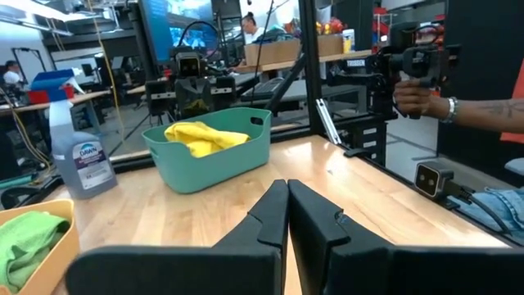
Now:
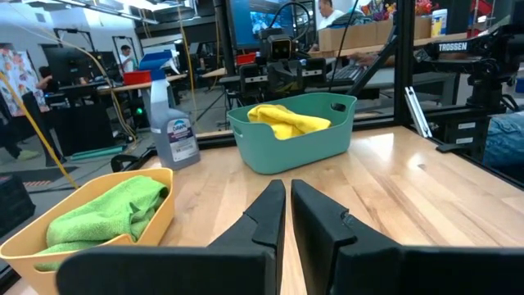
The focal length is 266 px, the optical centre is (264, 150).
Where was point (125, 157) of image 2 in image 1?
[21, 191]
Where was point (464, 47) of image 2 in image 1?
[363, 64]
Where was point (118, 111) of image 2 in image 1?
[23, 134]
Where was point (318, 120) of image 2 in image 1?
[236, 134]
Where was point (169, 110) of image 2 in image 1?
[74, 133]
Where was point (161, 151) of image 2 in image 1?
[68, 179]
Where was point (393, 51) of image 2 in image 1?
[302, 67]
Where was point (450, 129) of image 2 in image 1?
[357, 134]
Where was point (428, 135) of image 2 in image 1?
[338, 142]
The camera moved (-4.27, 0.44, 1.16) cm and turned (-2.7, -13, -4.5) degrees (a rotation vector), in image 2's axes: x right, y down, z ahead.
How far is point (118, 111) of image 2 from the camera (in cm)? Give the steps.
In image 1: (23, 134)
Lens distortion: small
With the camera's turn undone = (23, 134) rotated by (2.7, 13, 4.5) degrees = (117, 111)
Parallax in x = 117 − 118 = -1 px, too small to triangulate
Depth by eye ≈ 490.1 cm
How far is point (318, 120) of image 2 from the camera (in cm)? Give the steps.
In image 1: (236, 134)
Lens distortion: small
With the camera's turn undone = (236, 134) rotated by (2.7, 13, 4.5) degrees = (298, 122)
Parallax in x = 298 − 318 = -20 px
Pixels from centre = 298 − 264 = 34 px
Depth = (focal length × move right − pixels from centre × move ahead) ÷ parallax = (266 × (-4.27) − 34 × 1.16) ÷ (-20) = (-1135.82 − 39.44) ÷ (-20) = -1175.26 ÷ (-20) = 58.8 cm
